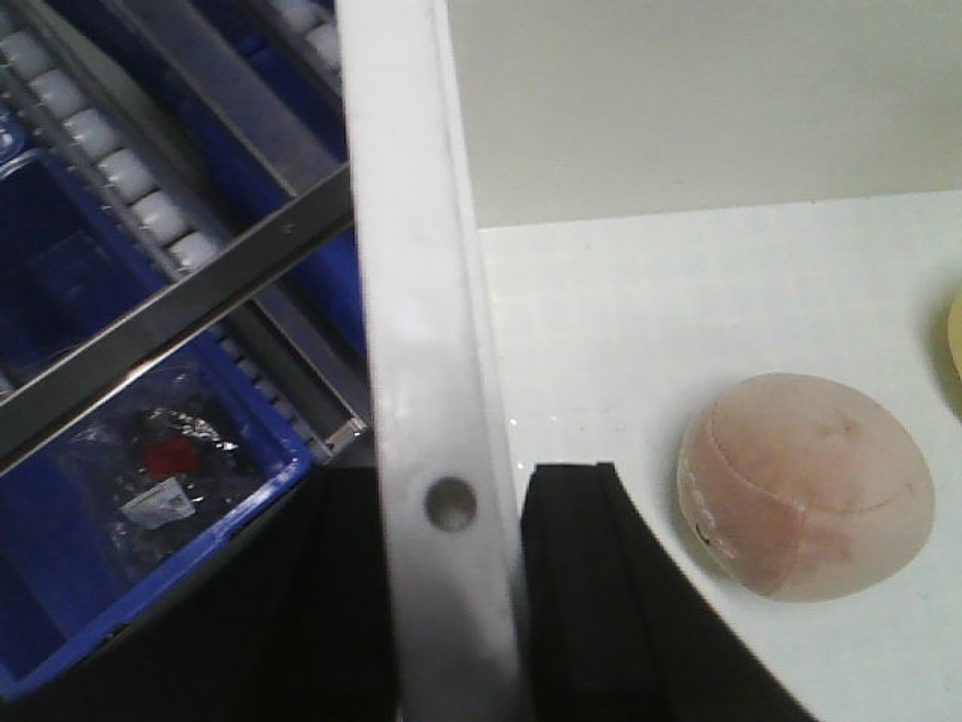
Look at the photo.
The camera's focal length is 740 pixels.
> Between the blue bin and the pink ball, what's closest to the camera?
The pink ball.
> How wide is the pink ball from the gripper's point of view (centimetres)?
About 8.0cm.
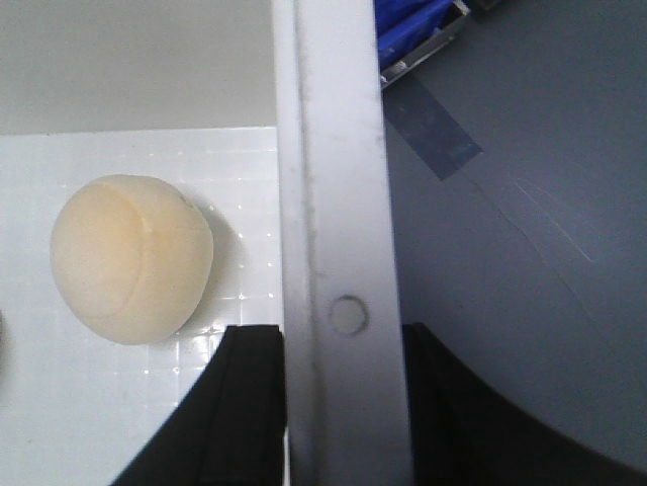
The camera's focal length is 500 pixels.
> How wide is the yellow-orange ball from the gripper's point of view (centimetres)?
About 8.4cm.
